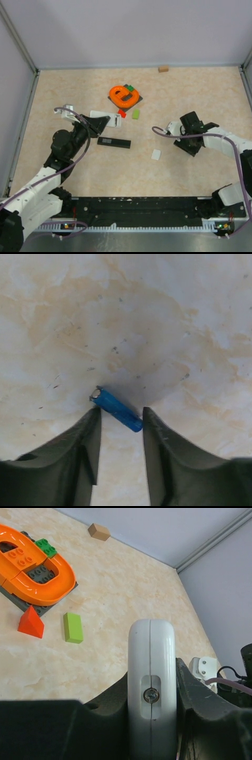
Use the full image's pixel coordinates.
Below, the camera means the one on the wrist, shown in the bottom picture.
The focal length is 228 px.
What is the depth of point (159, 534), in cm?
75.2
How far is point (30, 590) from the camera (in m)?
0.335
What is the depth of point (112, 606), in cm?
50.4
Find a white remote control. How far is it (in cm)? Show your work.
Pixel: (152, 640)
Edge pixels: (127, 689), (176, 689)
Size in the image = 176 - 127 = 49 px
Real size ≈ 1.7 cm
Depth = focal length * real size / size in the image = 228 * 1.7 / 49 = 7.9 cm
